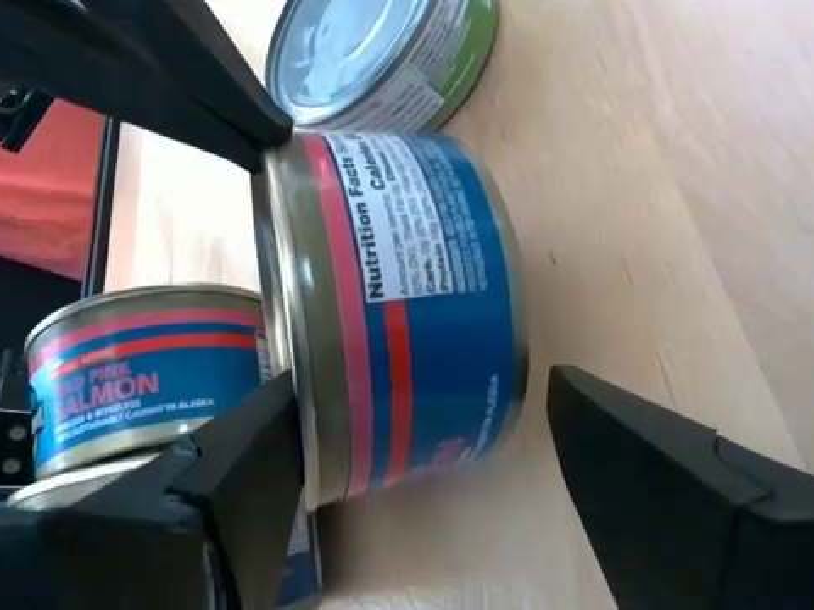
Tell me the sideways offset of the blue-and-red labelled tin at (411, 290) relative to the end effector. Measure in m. Left 0.004 m
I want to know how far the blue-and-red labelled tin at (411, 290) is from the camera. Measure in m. 0.096 m
